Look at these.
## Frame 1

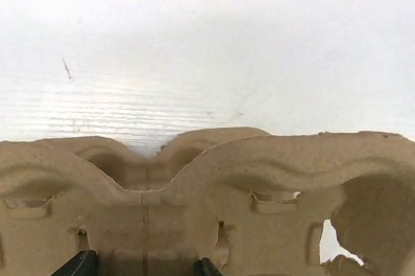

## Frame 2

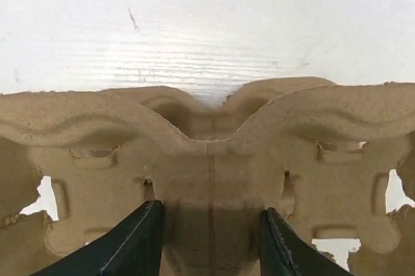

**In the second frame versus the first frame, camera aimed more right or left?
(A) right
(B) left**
B

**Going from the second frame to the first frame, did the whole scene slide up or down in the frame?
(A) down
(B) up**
A

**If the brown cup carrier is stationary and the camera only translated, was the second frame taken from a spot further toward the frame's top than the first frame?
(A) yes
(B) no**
B

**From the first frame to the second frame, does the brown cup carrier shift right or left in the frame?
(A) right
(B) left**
A

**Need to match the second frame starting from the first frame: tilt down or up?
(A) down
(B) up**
A

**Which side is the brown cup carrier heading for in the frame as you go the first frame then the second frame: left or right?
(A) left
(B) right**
B

